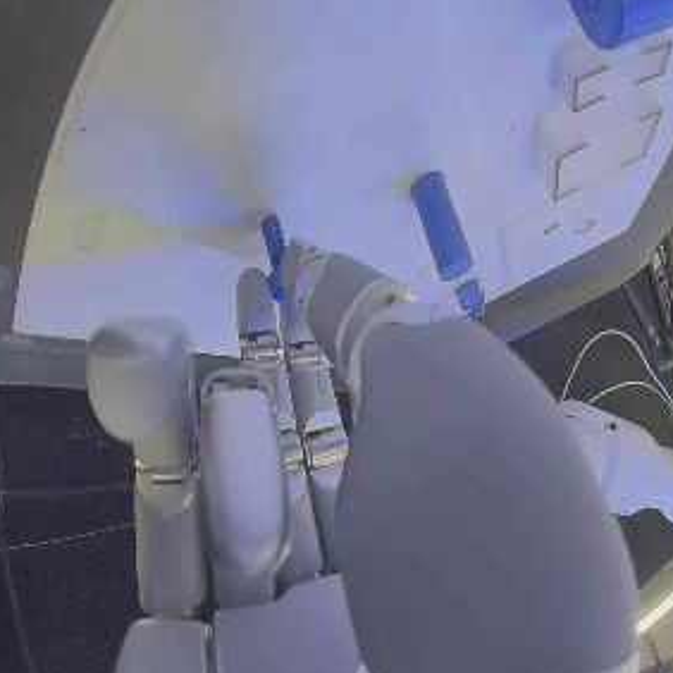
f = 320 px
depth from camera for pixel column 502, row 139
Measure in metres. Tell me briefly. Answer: Approximately 0.137 meters.
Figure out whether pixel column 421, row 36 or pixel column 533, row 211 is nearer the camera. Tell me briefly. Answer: Pixel column 421, row 36, it seems.
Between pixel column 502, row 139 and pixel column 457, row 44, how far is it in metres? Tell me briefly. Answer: Around 0.060 meters.
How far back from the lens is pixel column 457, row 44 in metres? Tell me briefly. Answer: I'd say 0.092 meters.
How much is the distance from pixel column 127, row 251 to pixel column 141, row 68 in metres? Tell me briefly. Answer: Just about 0.087 meters.
